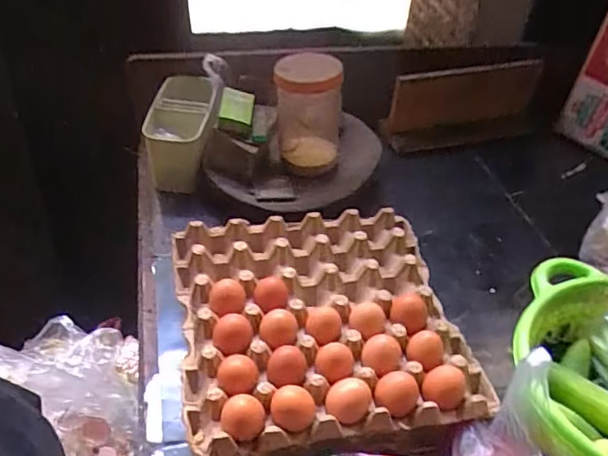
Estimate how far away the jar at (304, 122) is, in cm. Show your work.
Opposite edges: (308, 52), (308, 176)
True size ≈ 19.4 cm
Size in pixels = 176 - 52 = 124 px
Focal length ≈ 520 px
Depth = focal length × true size / size in pixels = 520 × 19.4 / 124 = 81.4 cm
